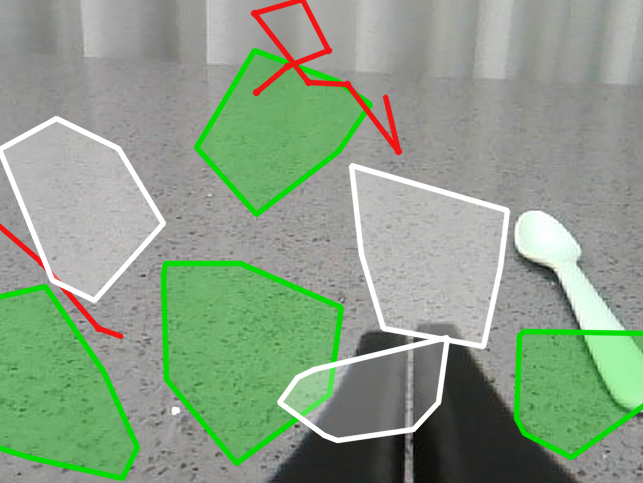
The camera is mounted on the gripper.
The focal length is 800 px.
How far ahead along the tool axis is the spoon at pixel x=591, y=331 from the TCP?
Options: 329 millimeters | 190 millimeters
190 millimeters

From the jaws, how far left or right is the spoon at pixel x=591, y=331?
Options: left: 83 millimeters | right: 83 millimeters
right: 83 millimeters

